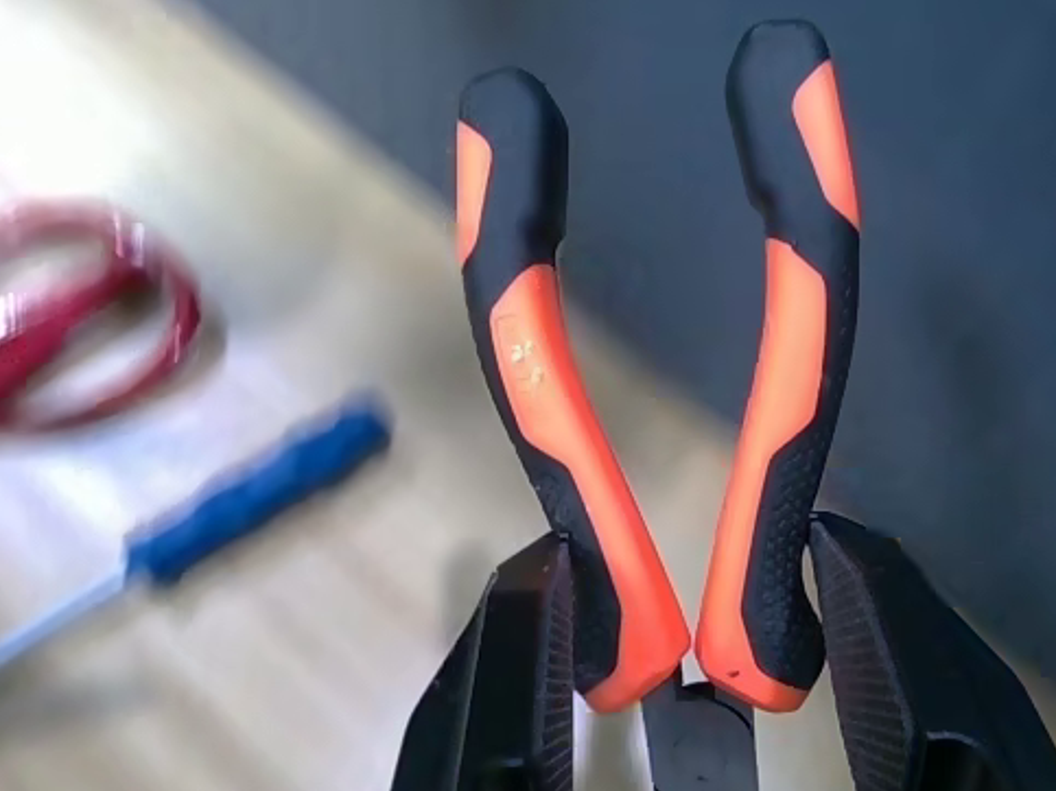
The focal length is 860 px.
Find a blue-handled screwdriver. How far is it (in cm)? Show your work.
Pixel: (322, 453)
Edges: (153, 523), (184, 573)
Apparent size = sqrt((184 - 153)**2 + (573 - 523)**2) = 59 px
Physical size ~ 1.8 cm
Depth = focal length * physical size / apparent size = 860 * 1.8 / 59 = 26.2 cm
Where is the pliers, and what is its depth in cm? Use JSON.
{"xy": [759, 650], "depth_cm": 11.6}
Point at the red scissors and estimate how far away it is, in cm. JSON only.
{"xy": [22, 333], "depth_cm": 27.5}
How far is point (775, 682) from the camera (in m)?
0.117
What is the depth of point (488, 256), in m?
0.121
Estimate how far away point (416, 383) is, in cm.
29.5
